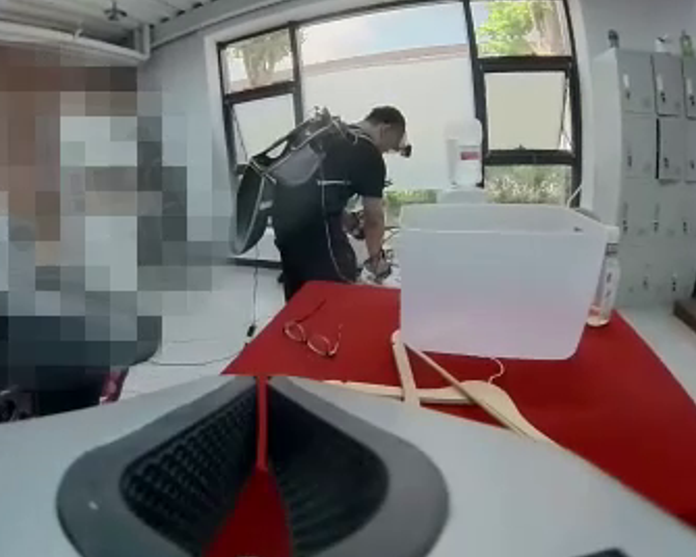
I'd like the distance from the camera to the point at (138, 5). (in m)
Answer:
1.88 metres
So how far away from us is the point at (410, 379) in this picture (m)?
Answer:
0.51 metres
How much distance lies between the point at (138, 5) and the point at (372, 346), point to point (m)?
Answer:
3.68 metres
